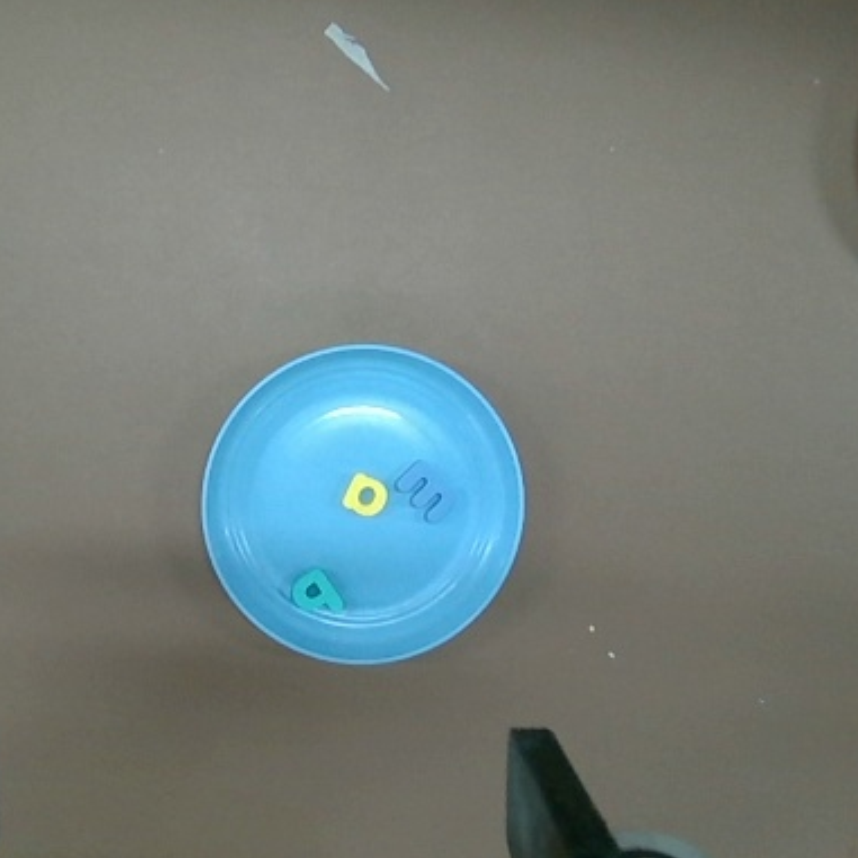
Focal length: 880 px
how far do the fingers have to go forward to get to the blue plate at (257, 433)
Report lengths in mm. 383 millimeters
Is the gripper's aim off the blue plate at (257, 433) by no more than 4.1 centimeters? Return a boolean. true
